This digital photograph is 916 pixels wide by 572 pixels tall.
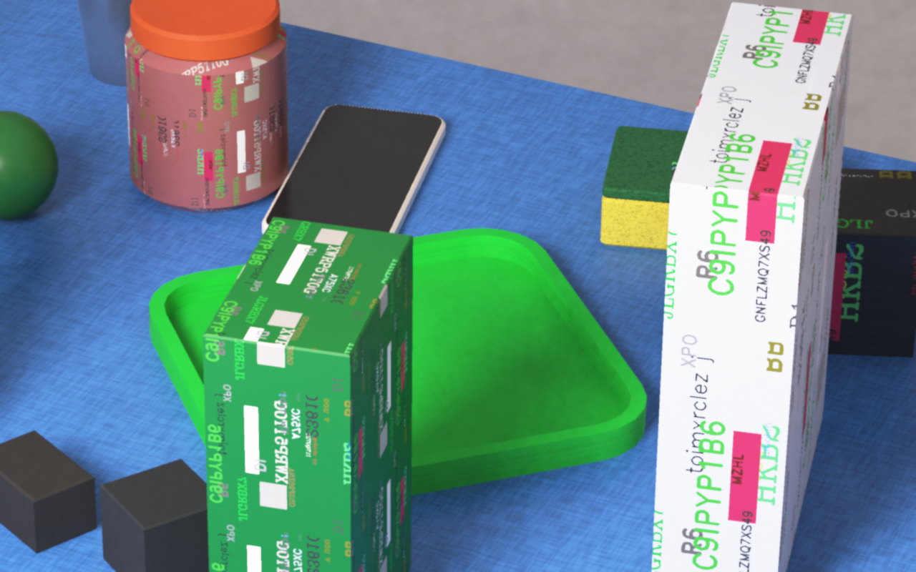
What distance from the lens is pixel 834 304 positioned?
5.715 ft

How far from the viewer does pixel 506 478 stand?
1.660 meters

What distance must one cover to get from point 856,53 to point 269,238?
7.023 ft

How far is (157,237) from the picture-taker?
1848mm

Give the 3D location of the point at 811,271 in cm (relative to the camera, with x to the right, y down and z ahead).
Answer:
(15.1, -0.6, 153.5)

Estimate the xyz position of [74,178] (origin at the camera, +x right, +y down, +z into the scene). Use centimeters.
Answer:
(-20.3, -5.7, 190.0)

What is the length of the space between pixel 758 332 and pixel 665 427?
64 millimetres

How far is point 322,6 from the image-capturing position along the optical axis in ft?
12.002

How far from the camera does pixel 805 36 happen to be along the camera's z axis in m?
1.580

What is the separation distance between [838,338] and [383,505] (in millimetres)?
322

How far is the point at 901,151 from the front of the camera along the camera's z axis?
340.6 cm

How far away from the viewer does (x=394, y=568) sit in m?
1.564

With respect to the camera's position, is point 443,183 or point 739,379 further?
point 443,183

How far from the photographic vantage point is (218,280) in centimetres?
178.5

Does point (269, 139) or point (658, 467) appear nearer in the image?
point (658, 467)

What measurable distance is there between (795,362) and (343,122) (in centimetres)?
49.1

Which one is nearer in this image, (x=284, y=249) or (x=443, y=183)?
(x=284, y=249)
